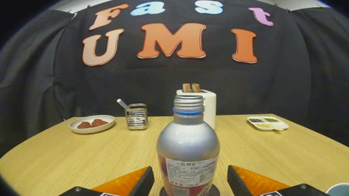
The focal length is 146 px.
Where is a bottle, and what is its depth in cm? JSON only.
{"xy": [188, 150], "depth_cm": 14.0}
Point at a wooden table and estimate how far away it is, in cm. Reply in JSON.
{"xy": [75, 157], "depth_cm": 29.4}
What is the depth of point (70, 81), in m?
0.756
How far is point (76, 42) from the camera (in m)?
0.669
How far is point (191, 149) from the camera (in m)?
0.140
